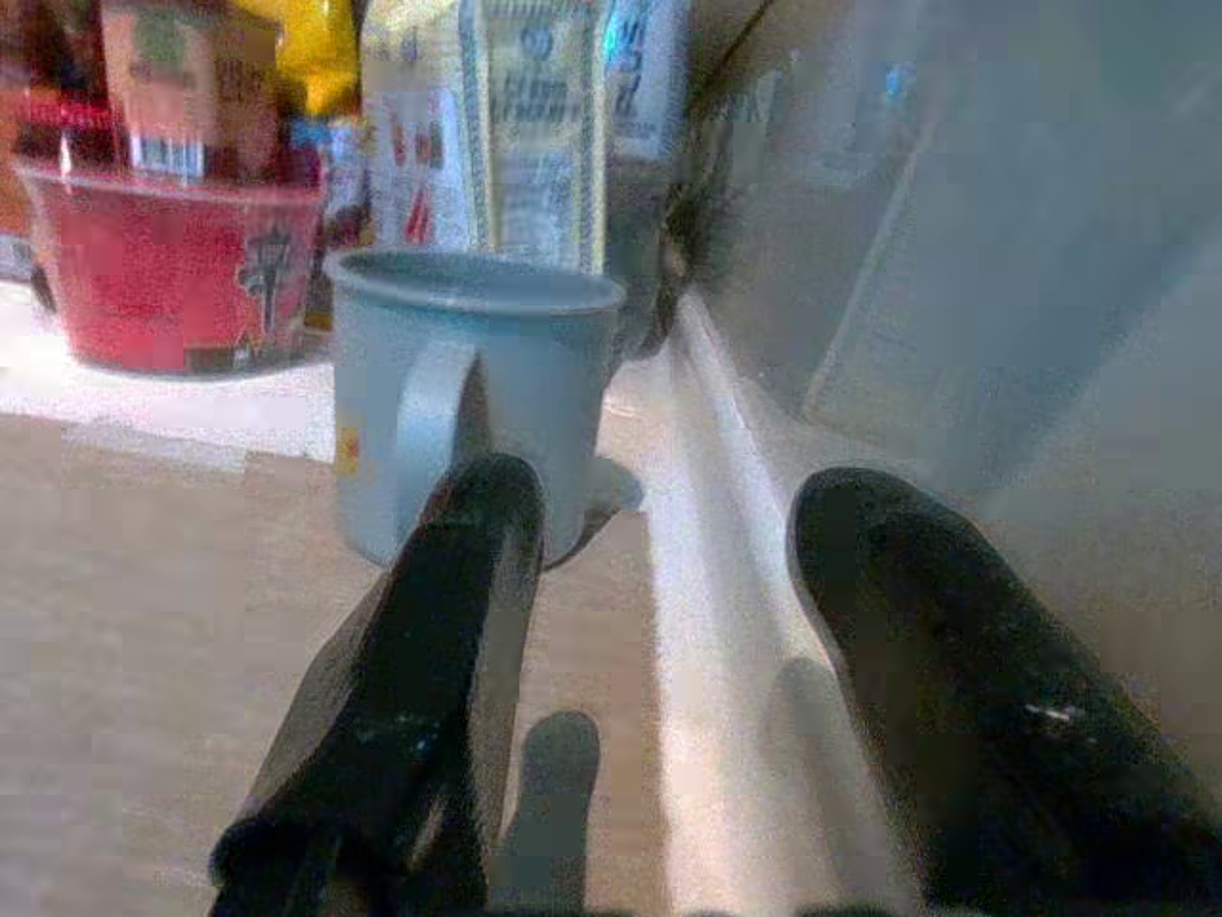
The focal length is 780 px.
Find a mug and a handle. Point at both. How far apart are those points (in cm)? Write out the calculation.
Mug: at (468, 354), depth ≈ 17.7 cm
Handle: at (443, 430), depth ≈ 16.2 cm
Gap across the image ≈ 1.8 cm
Depth gap = 17.7 - 16.2 = 1.5 cm
Total distance = sqrt(gap across the image^2 + depth gap^2) = sqrt(1.8^2 + 1.5^2) = 2.3 cm
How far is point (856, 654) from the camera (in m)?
0.085
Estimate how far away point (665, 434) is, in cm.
33.7
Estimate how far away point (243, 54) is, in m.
0.355
